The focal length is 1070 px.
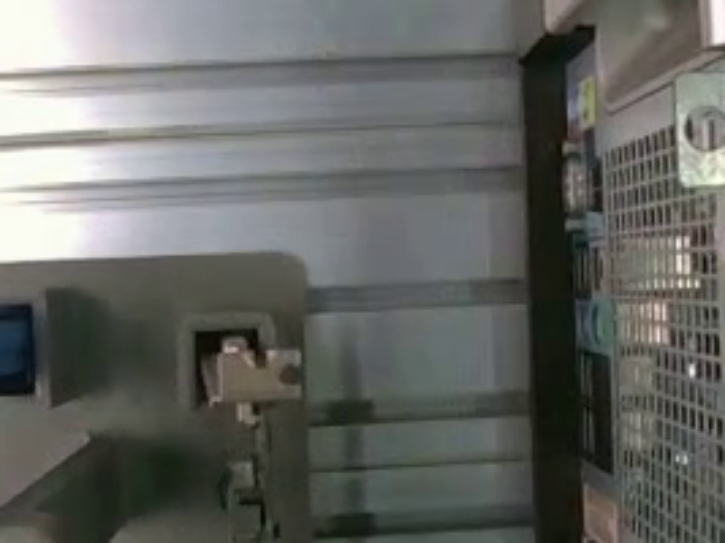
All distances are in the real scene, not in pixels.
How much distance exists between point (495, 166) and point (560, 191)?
0.028m

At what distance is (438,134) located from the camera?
1.218 ft

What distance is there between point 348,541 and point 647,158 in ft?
0.572

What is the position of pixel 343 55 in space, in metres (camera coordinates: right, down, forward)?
(-0.007, -0.074, 0.369)

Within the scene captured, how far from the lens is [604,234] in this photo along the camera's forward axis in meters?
0.320

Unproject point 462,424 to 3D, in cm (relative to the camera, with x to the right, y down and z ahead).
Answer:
(3.5, 5.4, 37.4)

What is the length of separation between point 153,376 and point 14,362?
0.068 meters

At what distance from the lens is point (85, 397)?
0.360m

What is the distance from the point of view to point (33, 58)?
36.5cm

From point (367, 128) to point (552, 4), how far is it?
8.3 centimetres

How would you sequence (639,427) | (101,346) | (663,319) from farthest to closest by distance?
1. (101,346)
2. (639,427)
3. (663,319)

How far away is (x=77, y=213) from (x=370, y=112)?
0.349ft

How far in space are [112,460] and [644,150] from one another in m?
0.196

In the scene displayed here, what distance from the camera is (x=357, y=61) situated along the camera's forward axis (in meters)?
0.369

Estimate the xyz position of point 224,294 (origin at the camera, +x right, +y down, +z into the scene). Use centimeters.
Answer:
(-4.7, 0.8, 36.4)

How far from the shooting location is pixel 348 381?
1.219ft

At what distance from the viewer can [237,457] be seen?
36.4cm

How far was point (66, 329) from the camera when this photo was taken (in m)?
0.342

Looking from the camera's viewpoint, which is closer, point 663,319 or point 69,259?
point 663,319

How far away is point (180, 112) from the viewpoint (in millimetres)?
367

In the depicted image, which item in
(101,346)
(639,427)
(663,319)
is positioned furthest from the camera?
(101,346)

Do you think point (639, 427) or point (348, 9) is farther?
point (348, 9)
